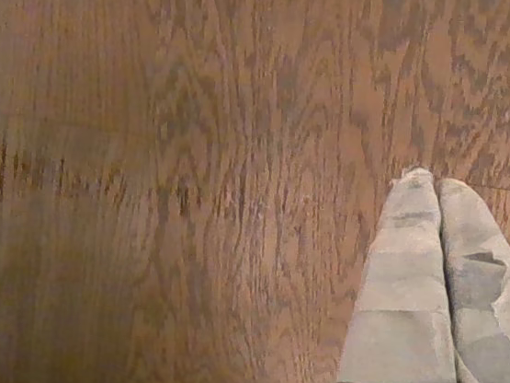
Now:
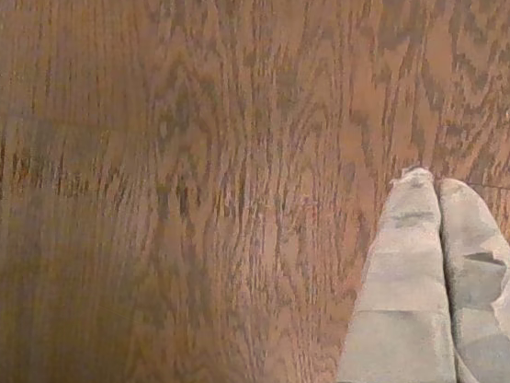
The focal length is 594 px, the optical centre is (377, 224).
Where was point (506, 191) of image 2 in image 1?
[506, 192]
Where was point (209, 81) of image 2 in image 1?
[209, 82]
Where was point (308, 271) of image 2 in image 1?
[308, 271]
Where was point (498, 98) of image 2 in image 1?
[497, 99]
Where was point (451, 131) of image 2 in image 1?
[451, 131]
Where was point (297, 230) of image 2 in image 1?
[297, 231]
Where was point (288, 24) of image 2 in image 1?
[288, 25]
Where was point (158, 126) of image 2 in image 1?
[159, 127]
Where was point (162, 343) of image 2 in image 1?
[162, 344]
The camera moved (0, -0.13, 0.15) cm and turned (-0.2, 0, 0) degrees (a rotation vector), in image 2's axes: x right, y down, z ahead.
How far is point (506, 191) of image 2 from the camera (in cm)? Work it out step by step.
Same point in image 1: (506, 192)
Lens distortion: small
With the camera's turn undone = (506, 192) rotated by (0.2, 0, 0) degrees = (506, 190)
Parallax in y = 190 - 191 = -1 px, too small to triangulate
Depth ≈ 52.6 cm
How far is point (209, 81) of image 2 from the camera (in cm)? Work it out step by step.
Same point in image 1: (209, 82)
Lens distortion: small
With the camera's turn undone = (209, 82) rotated by (0.2, 0, 0) degrees = (209, 80)
Parallax in y = 80 - 81 = -1 px, too small to triangulate
Depth ≈ 50.7 cm
